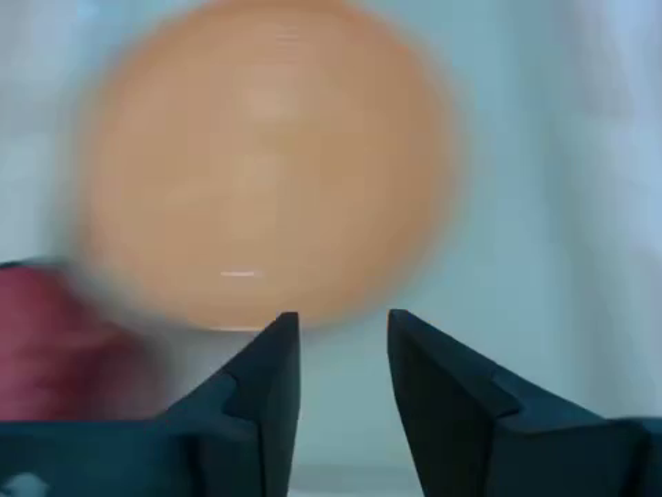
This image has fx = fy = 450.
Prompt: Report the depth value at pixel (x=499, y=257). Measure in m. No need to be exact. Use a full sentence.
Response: Pixel (x=499, y=257) sits 0.28m from the camera.

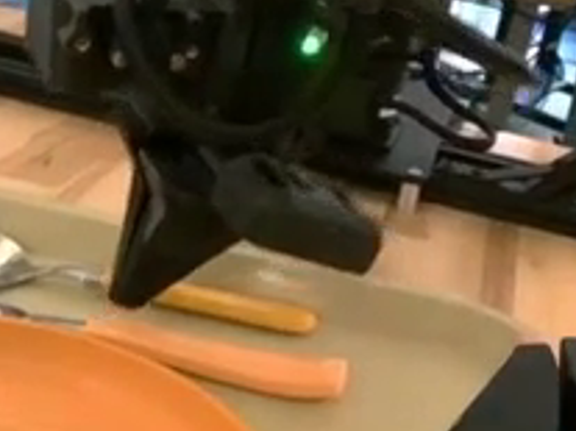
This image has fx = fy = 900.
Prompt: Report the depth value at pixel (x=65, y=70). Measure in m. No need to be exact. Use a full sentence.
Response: Pixel (x=65, y=70) sits 0.32m from the camera.

